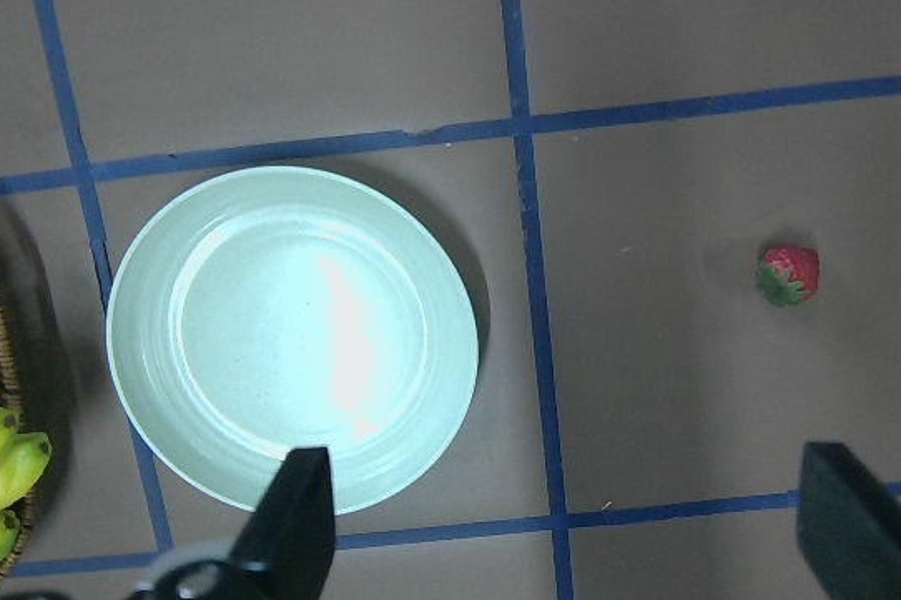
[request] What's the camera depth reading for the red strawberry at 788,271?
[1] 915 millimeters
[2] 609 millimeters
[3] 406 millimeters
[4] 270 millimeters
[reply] 3
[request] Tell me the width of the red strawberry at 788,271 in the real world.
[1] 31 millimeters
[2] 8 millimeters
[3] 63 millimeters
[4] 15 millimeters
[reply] 1
